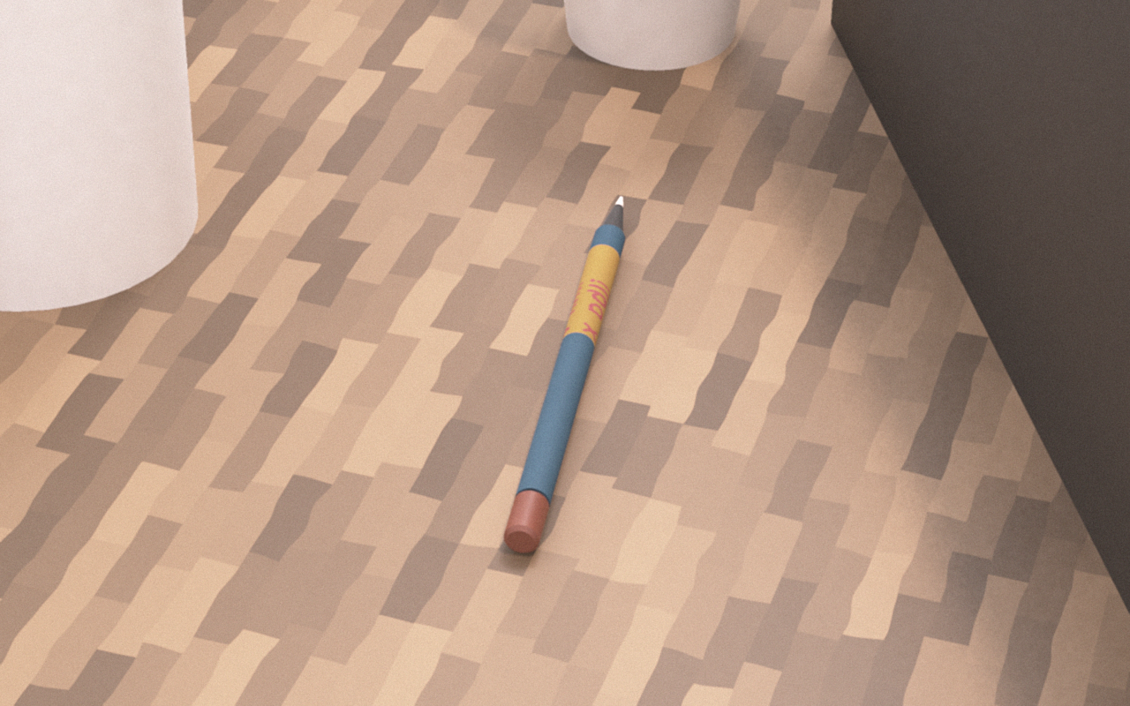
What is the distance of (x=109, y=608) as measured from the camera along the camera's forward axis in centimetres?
65.8

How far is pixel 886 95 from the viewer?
2.682 ft

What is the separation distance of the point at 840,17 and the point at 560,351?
0.184 metres

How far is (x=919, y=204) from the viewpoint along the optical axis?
2.603 feet

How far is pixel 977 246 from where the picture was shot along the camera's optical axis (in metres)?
0.746

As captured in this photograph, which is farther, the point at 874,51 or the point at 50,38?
the point at 874,51

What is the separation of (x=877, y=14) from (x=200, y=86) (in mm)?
193

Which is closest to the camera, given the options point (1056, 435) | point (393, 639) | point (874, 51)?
point (393, 639)

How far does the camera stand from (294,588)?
2.178 feet

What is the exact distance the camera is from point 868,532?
2.236 feet

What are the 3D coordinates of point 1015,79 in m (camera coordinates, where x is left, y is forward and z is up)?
(-0.108, 0.703, 0.065)

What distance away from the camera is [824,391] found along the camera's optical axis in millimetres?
725

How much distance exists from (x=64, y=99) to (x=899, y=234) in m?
0.223

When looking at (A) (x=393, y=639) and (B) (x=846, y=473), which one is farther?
(B) (x=846, y=473)

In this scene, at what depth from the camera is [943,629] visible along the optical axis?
0.655 meters

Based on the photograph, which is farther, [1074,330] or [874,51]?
[874,51]

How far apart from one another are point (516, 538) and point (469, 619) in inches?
0.98

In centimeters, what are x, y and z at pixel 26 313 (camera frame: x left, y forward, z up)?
(13.7, 74.8, 1.0)

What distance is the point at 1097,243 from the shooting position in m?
0.656

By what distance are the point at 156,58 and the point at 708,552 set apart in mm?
189

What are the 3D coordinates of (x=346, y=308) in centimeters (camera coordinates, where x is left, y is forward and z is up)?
(5.6, 75.2, 1.1)

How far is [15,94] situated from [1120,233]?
26.7cm

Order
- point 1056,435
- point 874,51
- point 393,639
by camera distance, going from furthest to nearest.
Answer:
point 874,51
point 1056,435
point 393,639
